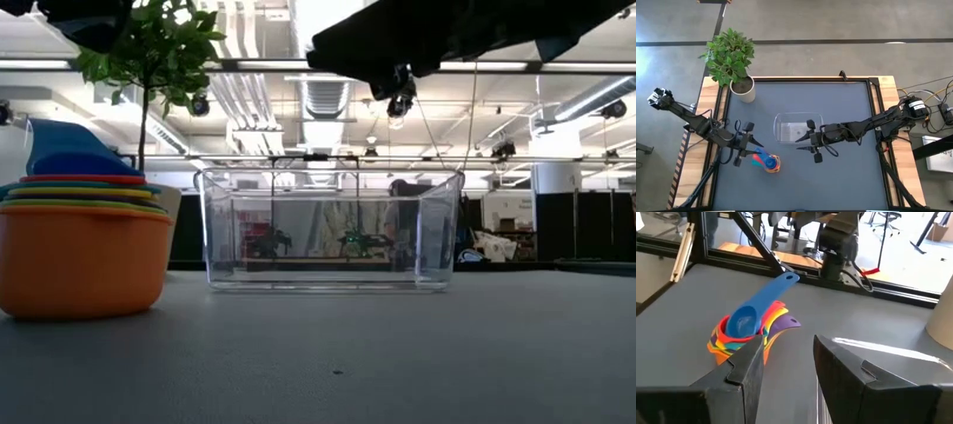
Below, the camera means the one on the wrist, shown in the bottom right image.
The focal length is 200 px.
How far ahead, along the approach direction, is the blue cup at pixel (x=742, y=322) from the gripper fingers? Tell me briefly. Estimated 15.2cm.
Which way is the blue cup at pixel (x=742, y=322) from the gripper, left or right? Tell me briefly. My answer: left.
